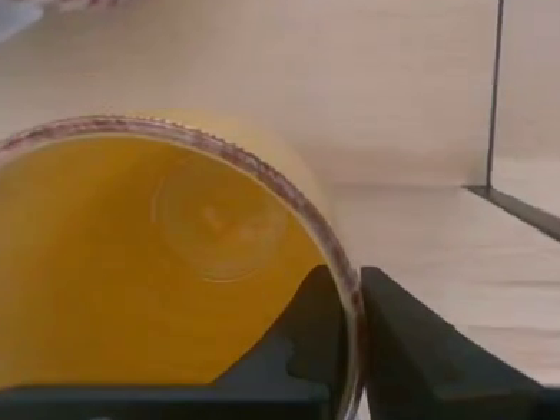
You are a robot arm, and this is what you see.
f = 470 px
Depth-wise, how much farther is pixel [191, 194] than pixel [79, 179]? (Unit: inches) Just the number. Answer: 1.7
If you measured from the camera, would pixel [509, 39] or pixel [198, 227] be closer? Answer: pixel [198, 227]
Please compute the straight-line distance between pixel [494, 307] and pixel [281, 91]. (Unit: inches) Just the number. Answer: 6.6
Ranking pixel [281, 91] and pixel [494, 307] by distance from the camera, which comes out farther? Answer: pixel [494, 307]
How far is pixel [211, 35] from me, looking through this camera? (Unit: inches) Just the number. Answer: 8.6
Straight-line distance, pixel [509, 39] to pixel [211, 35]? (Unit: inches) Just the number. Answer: 5.9
